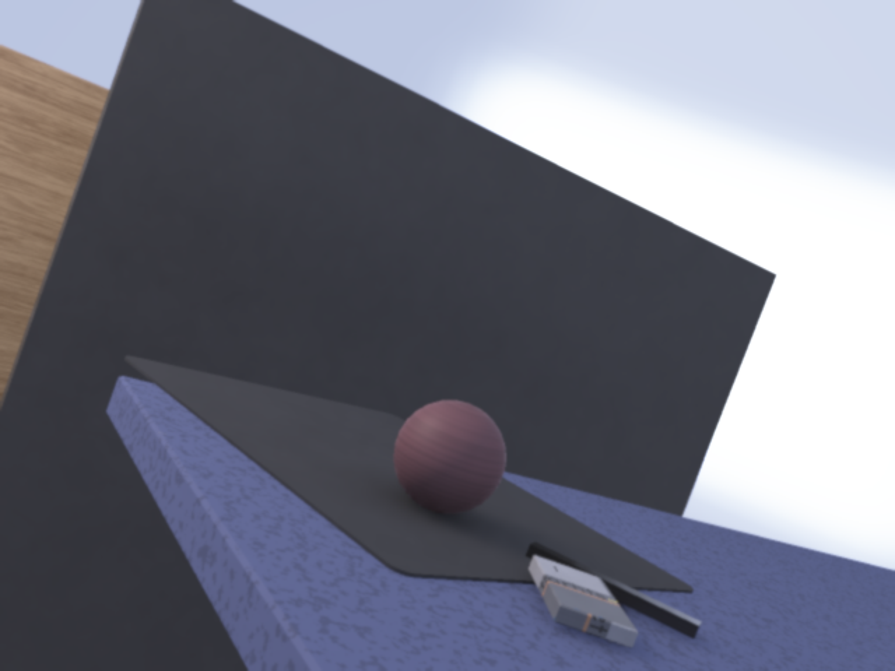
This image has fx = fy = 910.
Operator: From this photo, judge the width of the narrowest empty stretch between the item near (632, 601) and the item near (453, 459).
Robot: 0.036 metres
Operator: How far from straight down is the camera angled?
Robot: 87 degrees
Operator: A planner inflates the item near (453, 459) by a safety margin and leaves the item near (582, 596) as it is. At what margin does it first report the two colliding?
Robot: 0.049 metres
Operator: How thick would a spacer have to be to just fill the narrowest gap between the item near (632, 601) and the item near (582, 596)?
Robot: 0.005 metres
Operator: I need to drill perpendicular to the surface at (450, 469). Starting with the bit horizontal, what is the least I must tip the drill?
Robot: 1 degree
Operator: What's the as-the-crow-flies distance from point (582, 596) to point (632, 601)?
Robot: 0.059 metres
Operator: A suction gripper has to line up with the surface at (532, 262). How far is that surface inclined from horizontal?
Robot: 90 degrees
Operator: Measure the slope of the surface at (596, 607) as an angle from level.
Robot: 0 degrees
